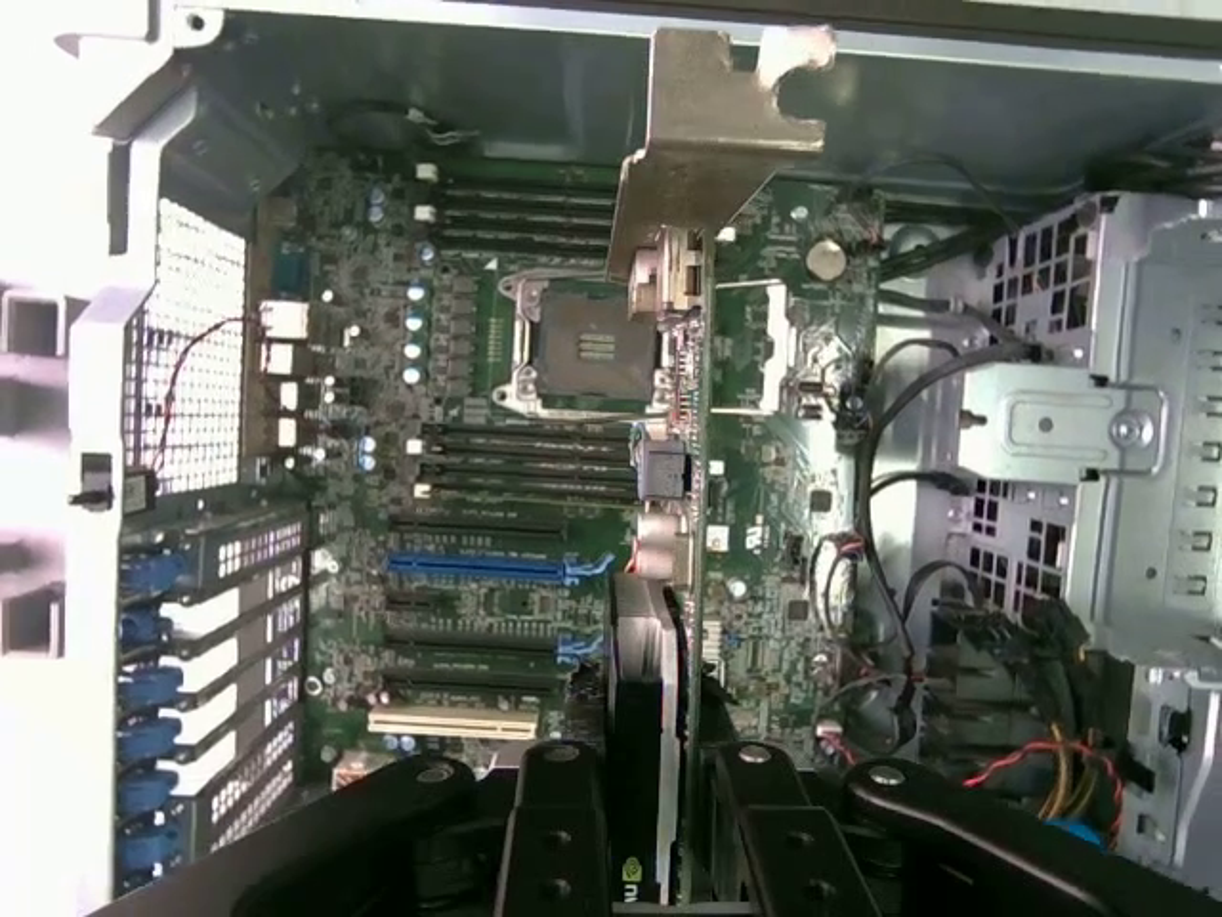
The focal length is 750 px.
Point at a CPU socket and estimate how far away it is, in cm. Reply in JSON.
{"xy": [587, 363], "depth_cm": 38.3}
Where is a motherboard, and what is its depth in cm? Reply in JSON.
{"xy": [510, 438], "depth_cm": 38.5}
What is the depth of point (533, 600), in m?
0.391
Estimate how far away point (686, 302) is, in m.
0.132
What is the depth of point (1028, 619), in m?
0.340
